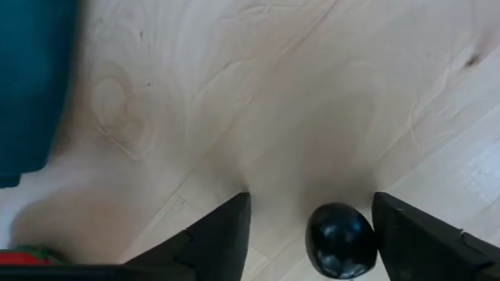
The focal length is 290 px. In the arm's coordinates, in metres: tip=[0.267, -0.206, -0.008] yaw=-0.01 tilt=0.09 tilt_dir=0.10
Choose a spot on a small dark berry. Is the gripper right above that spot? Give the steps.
Small dark berry: pixel (342, 240)
Going straight down, the gripper lands at: (303, 205)
Gap right in the image ≈ 0.009 m
Gap up in the image ≈ -0.002 m
Image right, in the arm's axes = (cos(yaw), sin(yaw)) = (cos(-0.01), sin(-0.01)) = (1.000, -0.010)
Image up, in the arm's axes = (-sin(yaw), cos(yaw)) = (0.010, 1.000)
Move = gap right × image right + gap up × image up = 0.009 × (1.000, -0.010) + (-0.002) × (0.010, 1.000) = (0.009, -0.002) m
Target = tip + move = (0.267, -0.206) + (0.009, -0.002) = (0.276, -0.208) m
Length of the move = √(0.009² + (-0.002)²) = 0.009 m
Lined up (within 0.02 m)? 0.009 < 0.02, so yes
